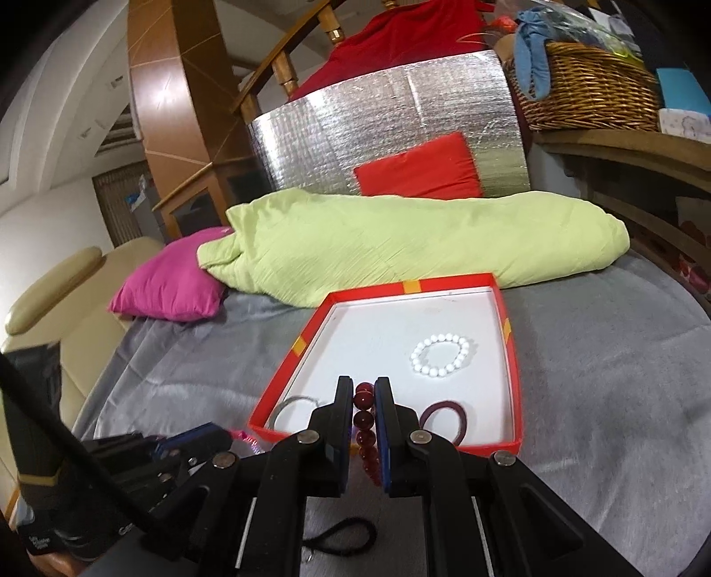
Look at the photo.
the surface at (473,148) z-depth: 751 mm
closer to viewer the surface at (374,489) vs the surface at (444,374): the surface at (374,489)
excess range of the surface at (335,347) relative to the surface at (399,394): 105 mm
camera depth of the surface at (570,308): 286 mm
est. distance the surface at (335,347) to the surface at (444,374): 162 mm
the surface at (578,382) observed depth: 201 mm
